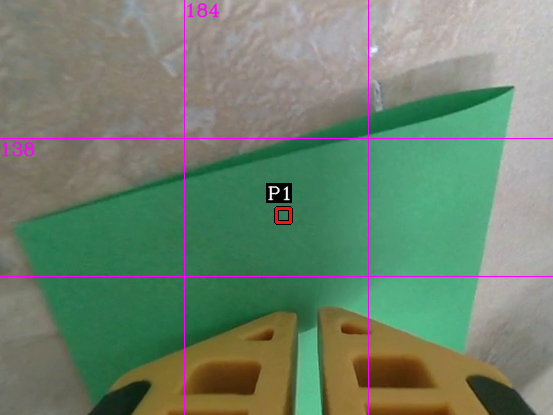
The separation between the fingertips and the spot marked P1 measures 2.8 centimetres.
